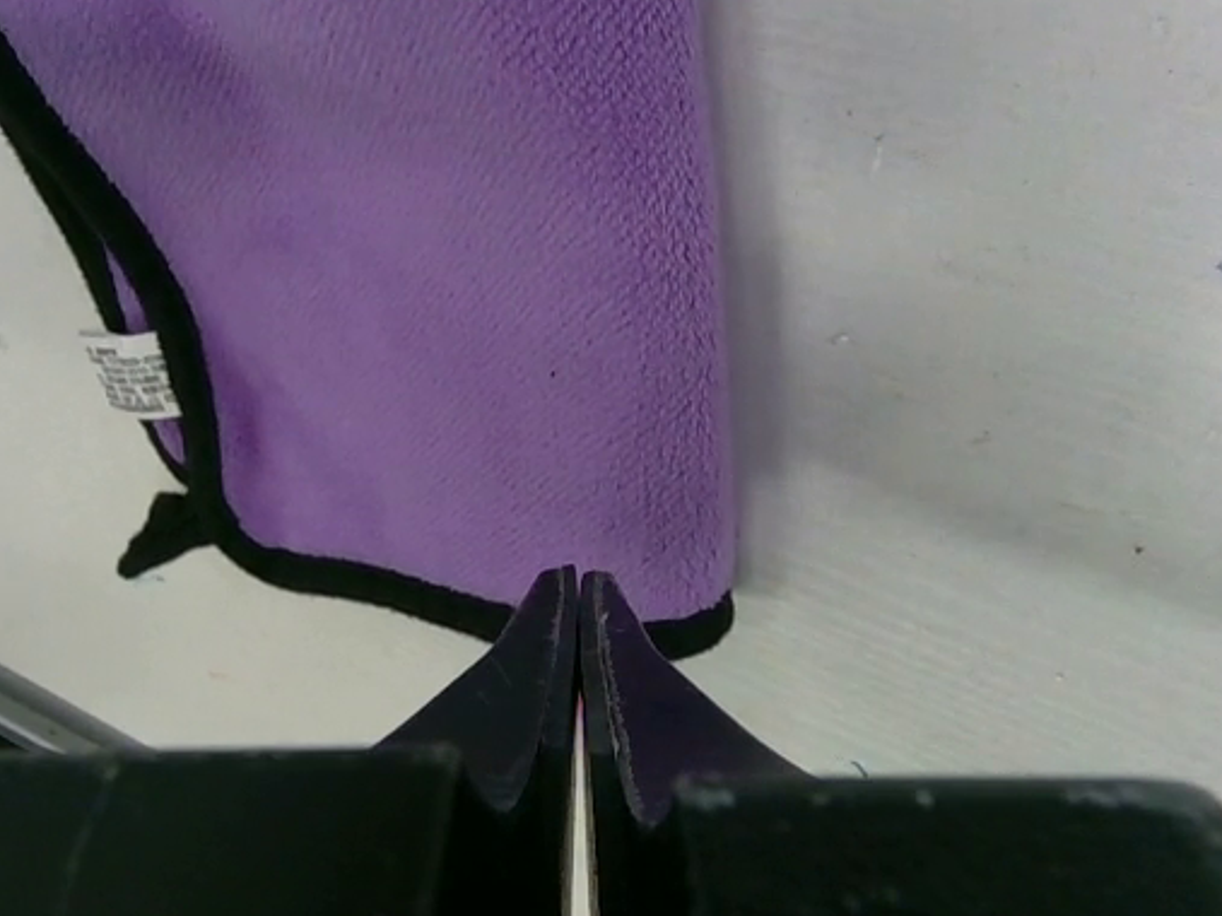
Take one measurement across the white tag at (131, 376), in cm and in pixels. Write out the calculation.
True size ≈ 2.2 cm
Endpoints: (119, 335), (146, 422)
Size in the image = sqrt((146 - 119)^2 + (422 - 335)^2) = 91 px
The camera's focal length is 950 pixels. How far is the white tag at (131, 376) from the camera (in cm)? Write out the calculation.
Depth = focal length * true size / size in the image = 950 * 2.2 / 91 = 23.0 cm
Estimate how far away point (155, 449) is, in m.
0.261
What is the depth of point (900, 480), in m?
0.174
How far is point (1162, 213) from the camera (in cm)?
13.9
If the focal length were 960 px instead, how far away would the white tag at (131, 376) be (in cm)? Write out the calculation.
Depth = focal length * true size / size in the image = 960 * 2.2 / 91 = 23.2 cm
